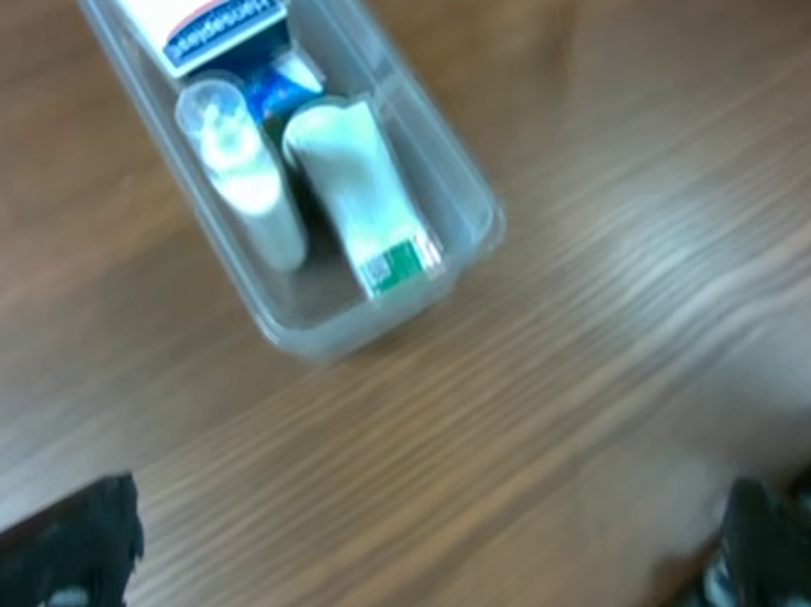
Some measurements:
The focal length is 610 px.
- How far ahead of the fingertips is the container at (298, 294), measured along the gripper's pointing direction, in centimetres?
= 27.0
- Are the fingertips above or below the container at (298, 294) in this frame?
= below
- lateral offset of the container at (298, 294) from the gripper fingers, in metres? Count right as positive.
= -0.086
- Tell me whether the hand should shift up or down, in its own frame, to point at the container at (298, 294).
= down
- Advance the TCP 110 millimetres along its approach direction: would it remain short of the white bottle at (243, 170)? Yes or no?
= yes
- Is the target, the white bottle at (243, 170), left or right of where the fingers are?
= left
